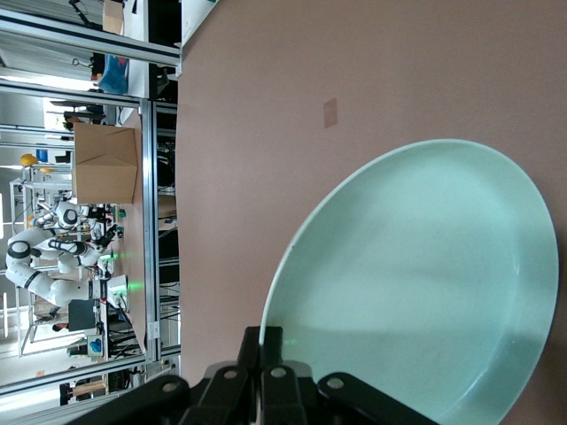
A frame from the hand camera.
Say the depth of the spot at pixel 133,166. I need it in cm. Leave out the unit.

162.7

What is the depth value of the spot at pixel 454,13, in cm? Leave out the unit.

25.1

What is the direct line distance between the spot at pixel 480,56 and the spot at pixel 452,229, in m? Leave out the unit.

0.145

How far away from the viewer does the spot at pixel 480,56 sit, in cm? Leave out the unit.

23.6

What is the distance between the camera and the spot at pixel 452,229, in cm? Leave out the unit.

16.9

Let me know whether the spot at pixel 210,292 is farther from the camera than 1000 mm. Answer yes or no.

no

